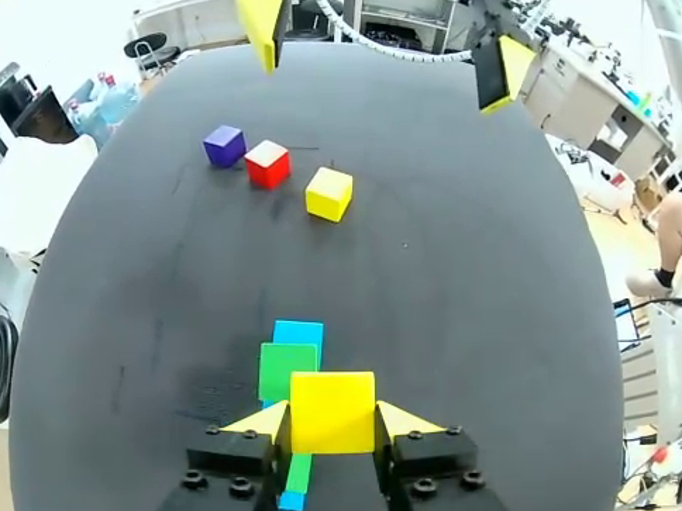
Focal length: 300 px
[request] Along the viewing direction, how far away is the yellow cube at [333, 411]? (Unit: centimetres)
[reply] 9.7
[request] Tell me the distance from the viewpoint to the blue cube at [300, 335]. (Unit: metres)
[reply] 0.178
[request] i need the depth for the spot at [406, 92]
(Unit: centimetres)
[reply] 39.1
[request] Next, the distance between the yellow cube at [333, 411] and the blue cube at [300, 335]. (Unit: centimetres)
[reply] 8.5
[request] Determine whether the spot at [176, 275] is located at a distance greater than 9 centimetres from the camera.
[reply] yes
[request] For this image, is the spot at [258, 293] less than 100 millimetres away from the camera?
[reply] no
